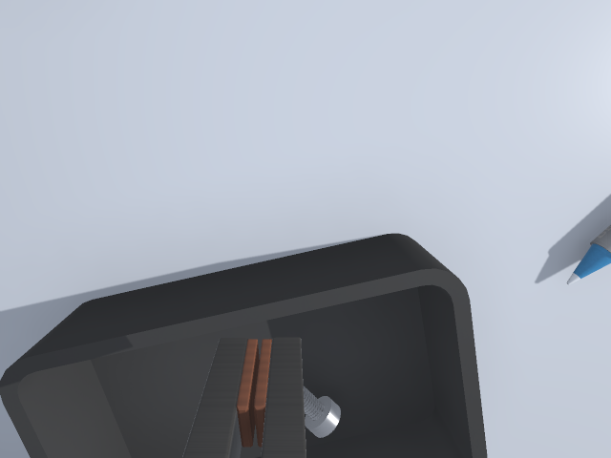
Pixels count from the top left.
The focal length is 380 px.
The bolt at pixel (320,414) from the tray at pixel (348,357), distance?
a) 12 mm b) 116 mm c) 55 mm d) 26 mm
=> d)
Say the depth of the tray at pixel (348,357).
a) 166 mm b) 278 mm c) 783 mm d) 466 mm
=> a)
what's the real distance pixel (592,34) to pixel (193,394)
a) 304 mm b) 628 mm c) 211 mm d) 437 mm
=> c)
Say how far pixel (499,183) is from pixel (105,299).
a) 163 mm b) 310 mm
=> a)
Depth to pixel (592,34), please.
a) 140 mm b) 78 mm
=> a)
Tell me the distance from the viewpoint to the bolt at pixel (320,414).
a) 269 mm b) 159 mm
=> b)
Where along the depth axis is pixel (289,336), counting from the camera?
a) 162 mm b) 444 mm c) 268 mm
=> a)
